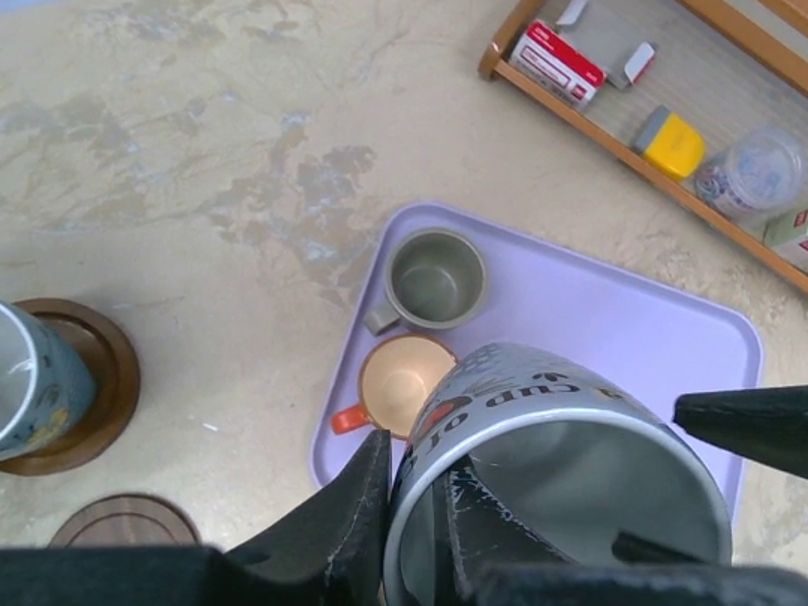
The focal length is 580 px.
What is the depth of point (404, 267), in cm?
38.9
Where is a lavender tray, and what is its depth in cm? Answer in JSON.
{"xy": [602, 316], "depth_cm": 44.2}
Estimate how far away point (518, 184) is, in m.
0.450
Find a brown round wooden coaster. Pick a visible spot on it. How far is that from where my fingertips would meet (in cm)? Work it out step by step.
Where the fingertips would meet: at (416, 442), depth ≈ 14.8 cm
Brown round wooden coaster: at (123, 519), depth ≈ 35.6 cm
Ahead = object depth − fingertip depth = 35.6 − 14.8 = 20.8 cm
Right of the fingertips ≈ -19.3 cm
Down from the fingertips ≈ 8.3 cm
Total distance = √(ahead² + right² + down²) = √(20.8² + (-19.3)² + 8.3²) = 29.6 cm
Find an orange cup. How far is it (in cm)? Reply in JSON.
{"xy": [406, 365], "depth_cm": 35.6}
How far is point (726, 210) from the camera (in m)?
0.453
